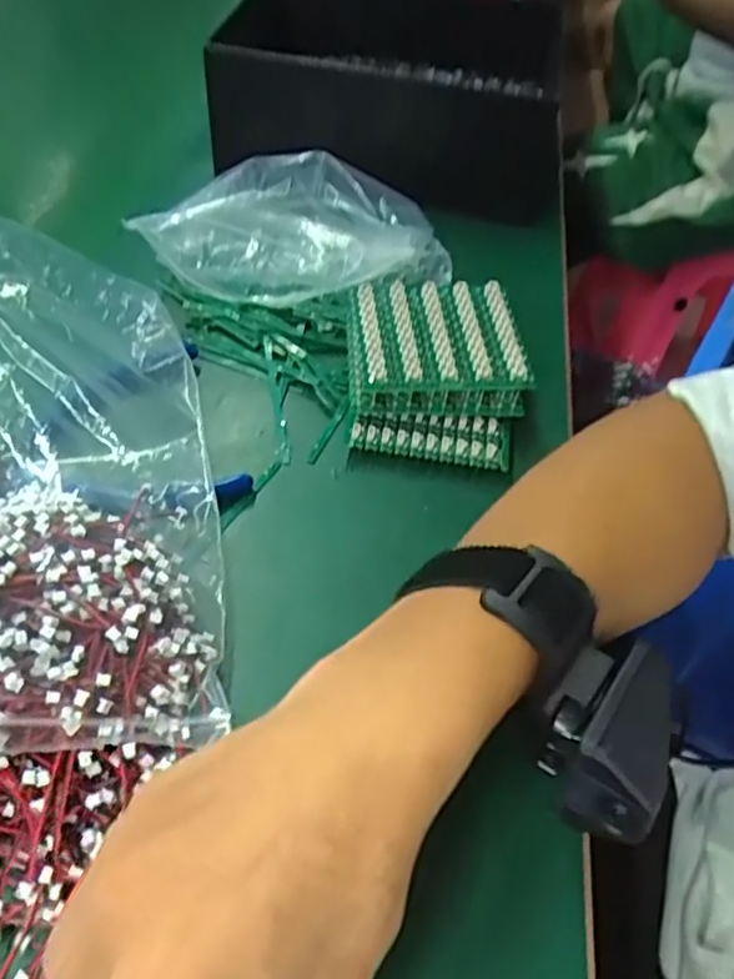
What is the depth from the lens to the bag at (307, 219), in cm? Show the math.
Edges: (123, 224), (450, 276)
Real size across the view ~ 19.5 cm
Size in pixels = sqrt((450 - 123)**2 + (276 - 224)**2) = 331 px
Focal length ~ 740 px
Depth = focal length * real size / size in pixels = 740 * 19.5 / 331 = 43.6 cm
